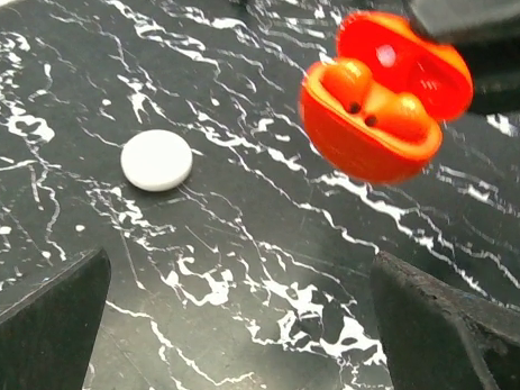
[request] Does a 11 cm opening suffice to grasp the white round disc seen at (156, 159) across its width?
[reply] Yep.
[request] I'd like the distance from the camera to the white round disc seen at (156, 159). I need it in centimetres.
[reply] 30.8
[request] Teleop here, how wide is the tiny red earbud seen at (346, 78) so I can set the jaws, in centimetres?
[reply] 1.4
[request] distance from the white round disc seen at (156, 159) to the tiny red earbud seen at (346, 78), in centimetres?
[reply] 19.3
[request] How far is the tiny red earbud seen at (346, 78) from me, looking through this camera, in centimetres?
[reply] 13.9
